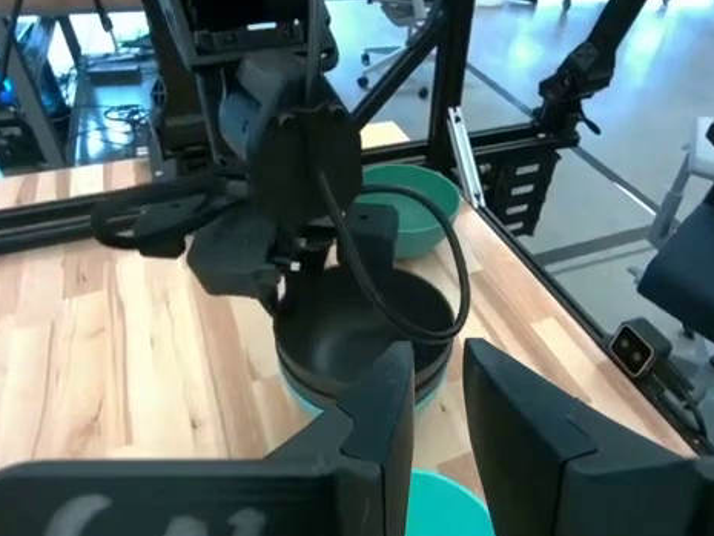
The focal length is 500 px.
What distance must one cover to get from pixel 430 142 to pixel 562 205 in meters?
1.642

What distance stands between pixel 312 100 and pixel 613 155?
8.935 ft

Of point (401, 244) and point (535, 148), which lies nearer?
point (401, 244)

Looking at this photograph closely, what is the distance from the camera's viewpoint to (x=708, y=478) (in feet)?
0.108

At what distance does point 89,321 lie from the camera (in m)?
0.562

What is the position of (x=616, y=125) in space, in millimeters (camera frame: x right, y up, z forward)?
(1512, 831, 2795)

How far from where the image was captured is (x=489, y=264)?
0.638 m

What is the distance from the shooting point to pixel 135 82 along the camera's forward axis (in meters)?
2.598

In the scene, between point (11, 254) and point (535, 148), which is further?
point (535, 148)

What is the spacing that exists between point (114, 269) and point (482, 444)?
24.61 inches

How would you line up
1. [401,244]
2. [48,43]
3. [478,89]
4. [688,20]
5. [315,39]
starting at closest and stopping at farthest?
[315,39] → [401,244] → [48,43] → [478,89] → [688,20]

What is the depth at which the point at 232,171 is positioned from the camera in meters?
0.319

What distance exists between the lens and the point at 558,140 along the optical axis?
2.808ft

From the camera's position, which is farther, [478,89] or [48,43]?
[478,89]

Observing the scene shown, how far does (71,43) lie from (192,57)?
2.879 meters

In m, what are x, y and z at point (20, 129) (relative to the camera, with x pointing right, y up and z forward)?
(-1.356, 0.559, 2.101)

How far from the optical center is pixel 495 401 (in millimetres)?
79

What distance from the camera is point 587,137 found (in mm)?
2681

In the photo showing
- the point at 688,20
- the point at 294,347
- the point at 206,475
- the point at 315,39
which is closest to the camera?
the point at 206,475

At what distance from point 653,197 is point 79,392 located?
8.029 ft

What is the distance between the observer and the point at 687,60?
11.838 feet

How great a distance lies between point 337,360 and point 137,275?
0.323 meters

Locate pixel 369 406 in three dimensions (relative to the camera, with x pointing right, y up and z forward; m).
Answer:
(0.002, -0.020, 0.073)
